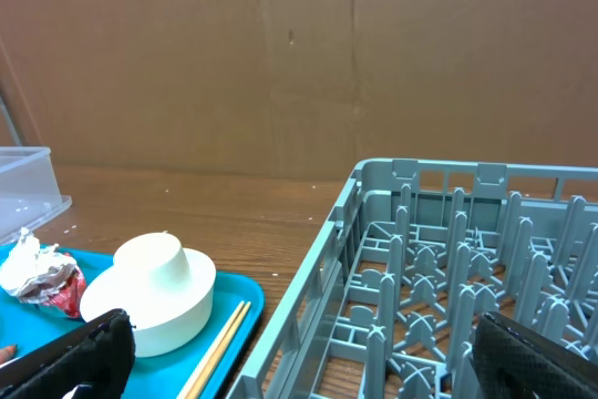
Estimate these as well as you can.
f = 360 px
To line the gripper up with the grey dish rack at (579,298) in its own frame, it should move 25 cm right and 14 cm down.
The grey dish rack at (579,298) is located 34 cm from the end effector's fingertips.
